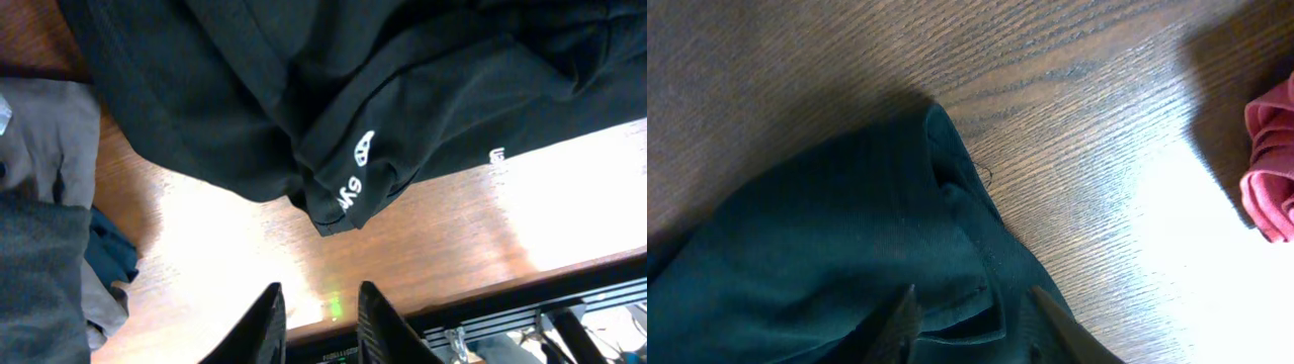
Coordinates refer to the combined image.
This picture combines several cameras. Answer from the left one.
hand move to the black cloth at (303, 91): 0.4 inches to the left, then 1.7 inches up, then 3.4 inches forward
